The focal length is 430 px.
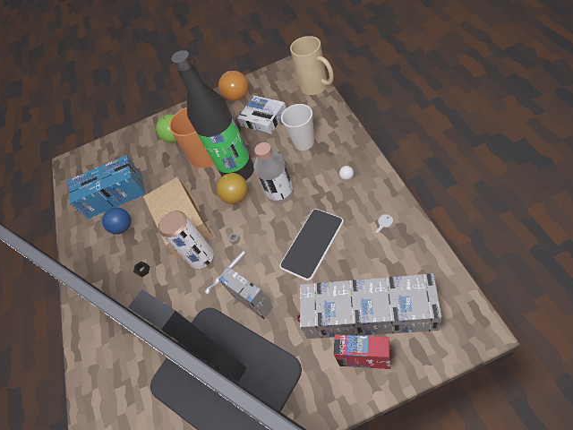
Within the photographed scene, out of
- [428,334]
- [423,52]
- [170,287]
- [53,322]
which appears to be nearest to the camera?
[428,334]

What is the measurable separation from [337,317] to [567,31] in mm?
1831

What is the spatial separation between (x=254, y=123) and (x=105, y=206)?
380 millimetres

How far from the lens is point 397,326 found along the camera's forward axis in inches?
25.90

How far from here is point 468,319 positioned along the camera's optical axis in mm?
673

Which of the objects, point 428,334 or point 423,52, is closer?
point 428,334

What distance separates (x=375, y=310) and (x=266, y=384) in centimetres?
21.0

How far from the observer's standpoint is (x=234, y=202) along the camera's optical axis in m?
0.878

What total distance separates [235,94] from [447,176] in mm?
871

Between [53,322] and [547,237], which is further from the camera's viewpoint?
[53,322]

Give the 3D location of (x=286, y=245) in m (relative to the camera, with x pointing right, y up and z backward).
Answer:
(0.001, -0.057, -0.821)

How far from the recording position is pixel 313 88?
1012 mm

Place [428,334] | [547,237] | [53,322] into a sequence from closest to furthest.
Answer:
1. [428,334]
2. [547,237]
3. [53,322]

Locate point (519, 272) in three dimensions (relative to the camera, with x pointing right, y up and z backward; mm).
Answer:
(712, -176, -1289)

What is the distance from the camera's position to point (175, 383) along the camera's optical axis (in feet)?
2.347

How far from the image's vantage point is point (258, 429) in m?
0.648

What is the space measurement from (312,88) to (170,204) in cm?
43.1

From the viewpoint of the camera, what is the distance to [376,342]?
61.5cm

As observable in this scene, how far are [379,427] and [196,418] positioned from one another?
669 mm

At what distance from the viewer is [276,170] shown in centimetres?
79.6

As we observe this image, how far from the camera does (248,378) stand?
0.693 metres

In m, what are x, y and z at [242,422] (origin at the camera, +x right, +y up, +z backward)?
(-0.068, -0.317, -0.659)
